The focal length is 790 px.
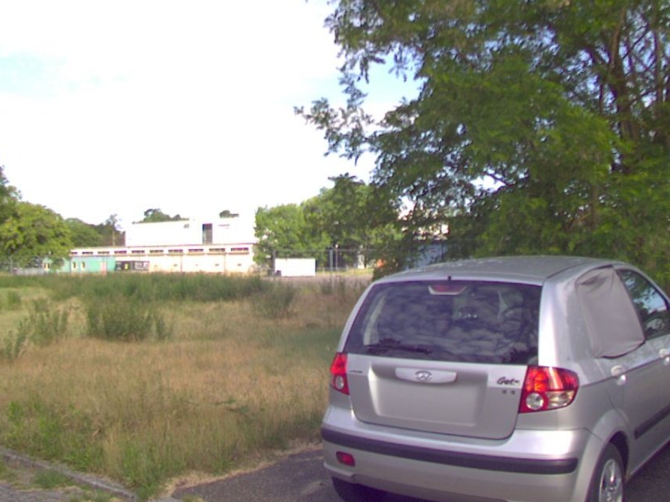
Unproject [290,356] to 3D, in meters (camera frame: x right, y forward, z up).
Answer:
(-0.60, 10.74, -1.40)

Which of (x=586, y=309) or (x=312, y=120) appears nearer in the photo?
(x=586, y=309)

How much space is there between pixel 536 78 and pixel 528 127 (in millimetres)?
586

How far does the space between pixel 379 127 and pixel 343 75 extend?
1.17m

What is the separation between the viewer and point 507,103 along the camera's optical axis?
24.4 ft

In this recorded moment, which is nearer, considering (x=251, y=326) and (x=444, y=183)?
(x=444, y=183)

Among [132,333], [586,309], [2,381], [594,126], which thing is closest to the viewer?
[586,309]

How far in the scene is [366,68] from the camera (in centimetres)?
878

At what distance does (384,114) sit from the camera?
38.0 ft

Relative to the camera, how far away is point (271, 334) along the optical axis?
13.9m

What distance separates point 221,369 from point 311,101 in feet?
13.1

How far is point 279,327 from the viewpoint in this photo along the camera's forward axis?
616 inches

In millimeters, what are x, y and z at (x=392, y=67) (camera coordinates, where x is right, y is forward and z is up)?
(647, 8994, 2017)

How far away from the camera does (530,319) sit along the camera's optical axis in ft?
15.7

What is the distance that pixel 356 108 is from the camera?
11.8 meters

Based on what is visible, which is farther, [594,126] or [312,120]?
[312,120]

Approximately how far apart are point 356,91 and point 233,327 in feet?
20.1

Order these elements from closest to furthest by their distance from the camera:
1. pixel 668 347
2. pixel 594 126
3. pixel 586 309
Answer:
pixel 586 309 → pixel 668 347 → pixel 594 126

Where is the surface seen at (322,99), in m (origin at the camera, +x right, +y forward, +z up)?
(-0.18, 11.54, 2.16)

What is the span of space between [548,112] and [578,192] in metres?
0.89

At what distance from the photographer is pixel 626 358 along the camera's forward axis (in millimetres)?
4324

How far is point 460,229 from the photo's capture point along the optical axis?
8879 mm

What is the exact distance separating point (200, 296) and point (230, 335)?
30.2ft
